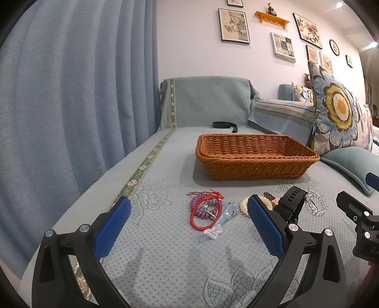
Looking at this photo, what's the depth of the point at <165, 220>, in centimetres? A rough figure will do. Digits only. 21
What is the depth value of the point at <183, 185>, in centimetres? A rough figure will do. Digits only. 30
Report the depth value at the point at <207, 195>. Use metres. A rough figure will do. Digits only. 0.24
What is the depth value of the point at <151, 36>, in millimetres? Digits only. 958
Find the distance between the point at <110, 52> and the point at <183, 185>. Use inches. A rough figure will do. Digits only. 26
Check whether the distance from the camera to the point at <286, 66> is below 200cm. Yes.
